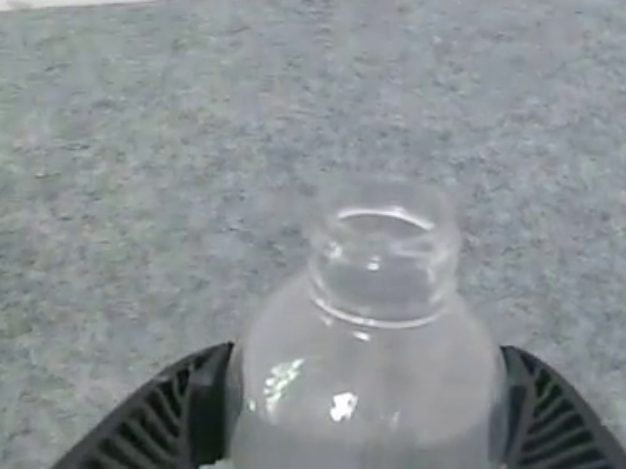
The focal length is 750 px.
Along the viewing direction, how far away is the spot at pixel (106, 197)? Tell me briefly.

From the viewpoint of this photo, the spot at pixel (106, 197) is 0.329 meters away.

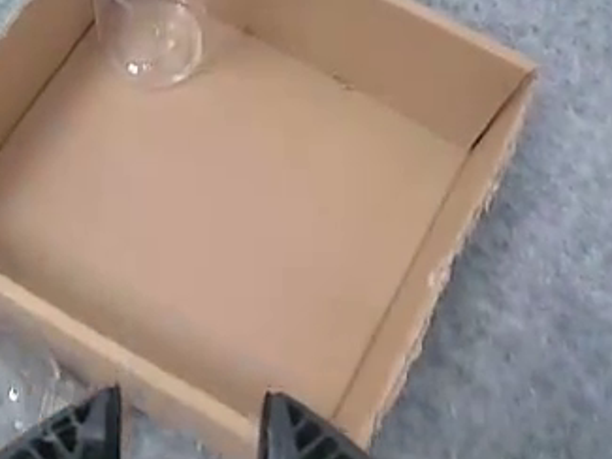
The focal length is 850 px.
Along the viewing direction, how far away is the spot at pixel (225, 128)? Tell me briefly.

From the viewpoint of this photo, the spot at pixel (225, 128) is 0.336 meters away.

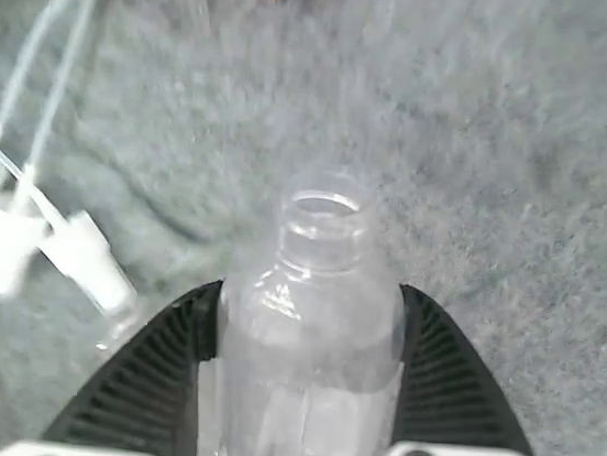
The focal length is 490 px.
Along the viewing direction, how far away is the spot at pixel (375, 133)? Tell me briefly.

From the viewpoint of this photo, the spot at pixel (375, 133) is 0.218 meters away.

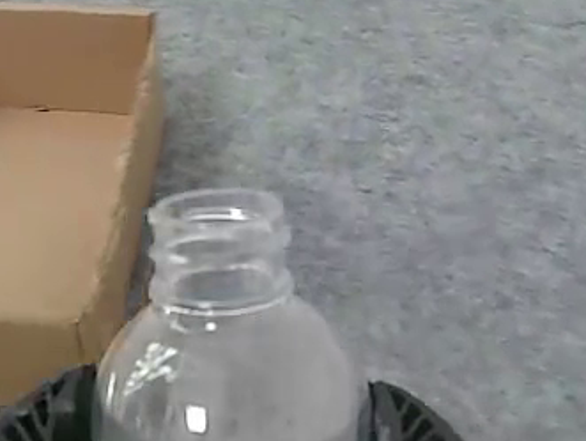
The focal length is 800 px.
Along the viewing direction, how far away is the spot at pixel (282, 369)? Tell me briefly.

From the viewpoint of this photo, the spot at pixel (282, 369) is 0.119 meters away.

